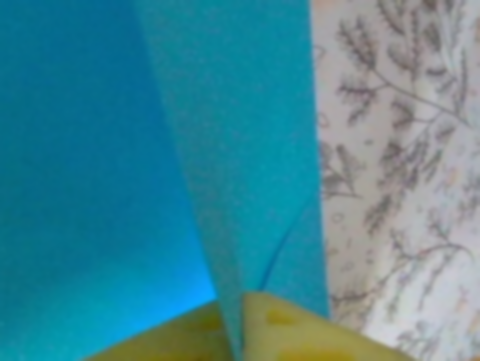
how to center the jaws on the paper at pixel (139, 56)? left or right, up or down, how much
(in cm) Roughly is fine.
2 cm to the left / 4 cm up
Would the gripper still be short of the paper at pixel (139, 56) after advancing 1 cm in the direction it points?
yes
